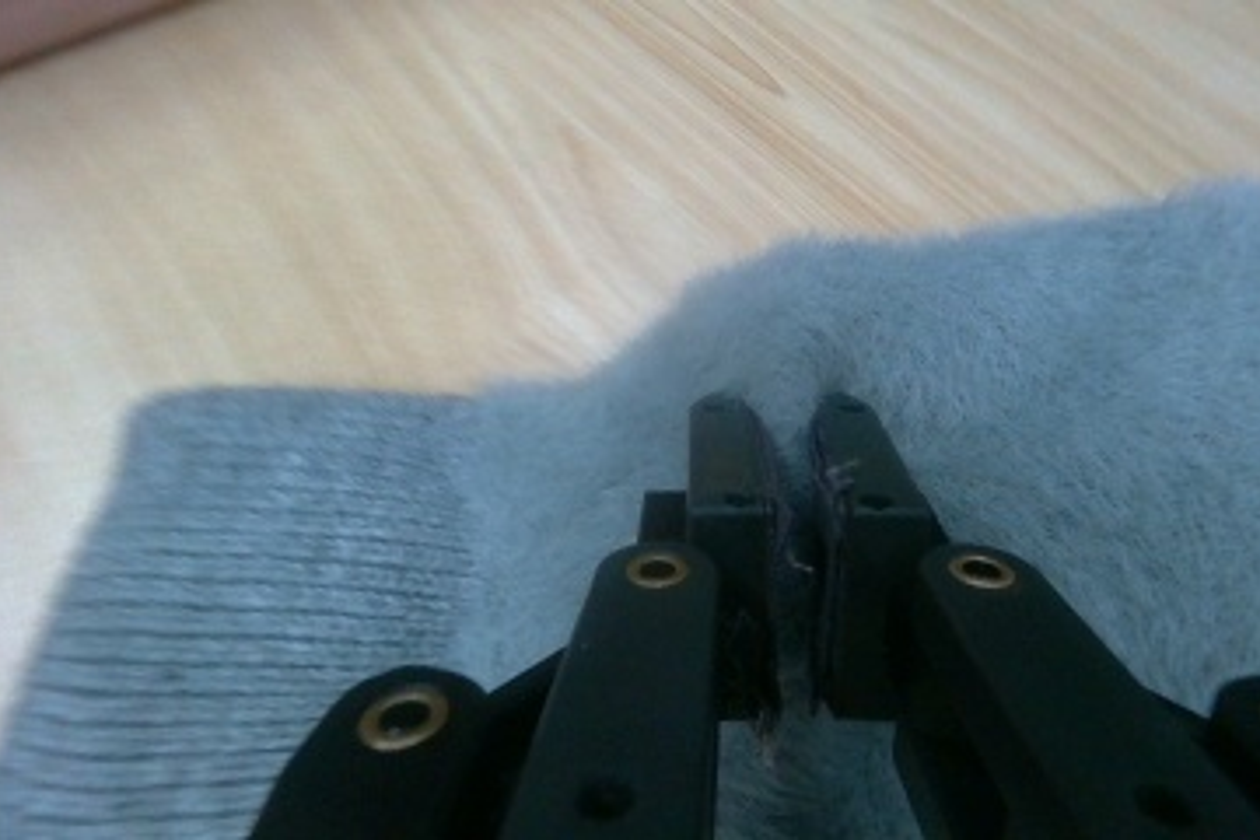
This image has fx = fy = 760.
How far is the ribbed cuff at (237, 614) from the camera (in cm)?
12.3
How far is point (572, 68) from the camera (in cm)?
22.0
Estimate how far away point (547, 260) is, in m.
0.185
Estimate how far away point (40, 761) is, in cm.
10.6
